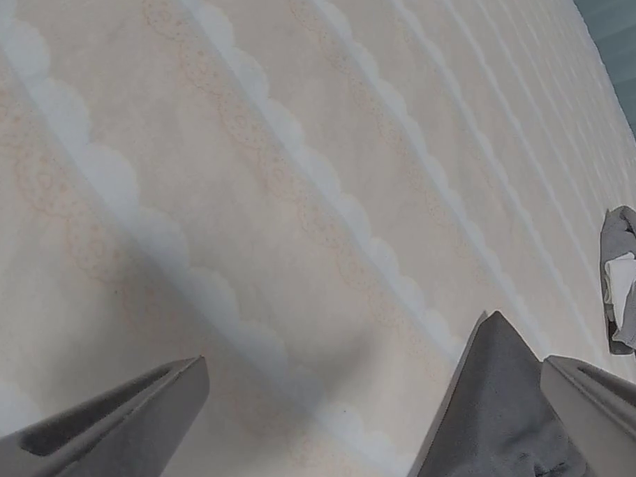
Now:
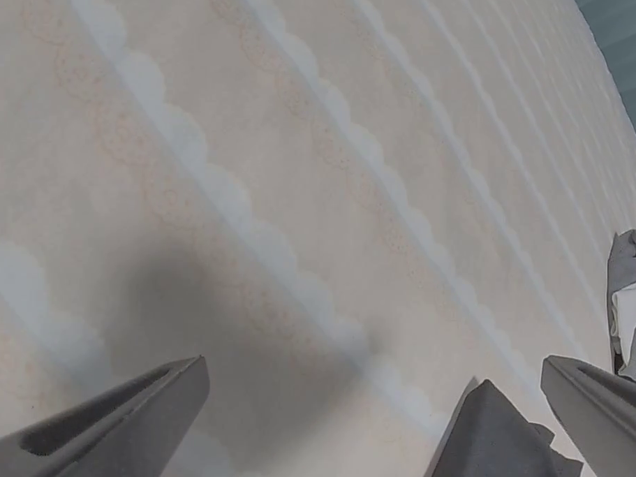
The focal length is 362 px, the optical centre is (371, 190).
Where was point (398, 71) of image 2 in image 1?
[415, 41]
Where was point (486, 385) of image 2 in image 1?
[496, 316]
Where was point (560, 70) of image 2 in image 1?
[555, 55]
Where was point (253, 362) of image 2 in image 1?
[306, 267]
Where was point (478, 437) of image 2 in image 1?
[492, 361]
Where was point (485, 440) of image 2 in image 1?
[498, 364]
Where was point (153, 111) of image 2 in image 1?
[225, 52]
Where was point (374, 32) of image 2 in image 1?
[395, 7]
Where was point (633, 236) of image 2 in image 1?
[624, 212]
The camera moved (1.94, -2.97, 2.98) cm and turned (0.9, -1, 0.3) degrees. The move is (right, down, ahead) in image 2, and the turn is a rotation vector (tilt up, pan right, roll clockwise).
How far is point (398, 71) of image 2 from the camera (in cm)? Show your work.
Same point in image 1: (415, 41)
Lens distortion: too large to triangulate
Depth ≈ 22.9 cm
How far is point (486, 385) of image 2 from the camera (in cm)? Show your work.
Same point in image 1: (496, 316)
Lens distortion: too large to triangulate
Depth ≈ 19.7 cm
